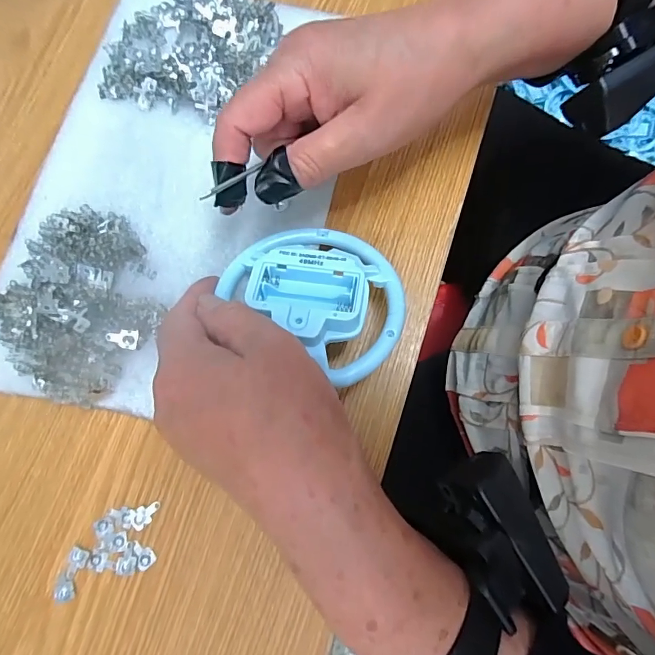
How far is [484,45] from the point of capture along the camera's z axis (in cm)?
20.2

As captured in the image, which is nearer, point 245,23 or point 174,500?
point 174,500

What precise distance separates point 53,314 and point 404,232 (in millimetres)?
216

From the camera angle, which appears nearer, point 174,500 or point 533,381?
point 174,500

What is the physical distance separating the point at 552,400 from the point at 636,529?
87 millimetres

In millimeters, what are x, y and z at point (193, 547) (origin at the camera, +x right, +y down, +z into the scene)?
(-73, 119, 235)

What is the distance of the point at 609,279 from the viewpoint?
251mm

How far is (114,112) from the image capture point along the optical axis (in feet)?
0.973

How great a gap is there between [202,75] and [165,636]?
337 mm

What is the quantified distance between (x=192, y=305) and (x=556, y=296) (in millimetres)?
225

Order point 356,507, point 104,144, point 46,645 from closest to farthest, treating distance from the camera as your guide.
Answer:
1. point 356,507
2. point 46,645
3. point 104,144

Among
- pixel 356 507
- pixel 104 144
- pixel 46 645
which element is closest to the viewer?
pixel 356 507

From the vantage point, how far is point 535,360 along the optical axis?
0.279m

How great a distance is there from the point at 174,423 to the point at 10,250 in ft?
0.610

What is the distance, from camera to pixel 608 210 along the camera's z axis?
0.954 feet

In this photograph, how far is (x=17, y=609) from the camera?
0.229 m

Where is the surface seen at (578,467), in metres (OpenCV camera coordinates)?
(0.141, 0.079, 0.243)

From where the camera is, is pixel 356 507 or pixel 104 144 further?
pixel 104 144

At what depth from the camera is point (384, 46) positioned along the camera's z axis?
192mm

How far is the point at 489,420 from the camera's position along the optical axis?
0.314 m

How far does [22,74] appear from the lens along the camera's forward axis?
1.044 feet

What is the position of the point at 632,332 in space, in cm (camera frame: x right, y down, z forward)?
(15.9, 0.3, 22.6)

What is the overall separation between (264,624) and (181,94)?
0.329 metres
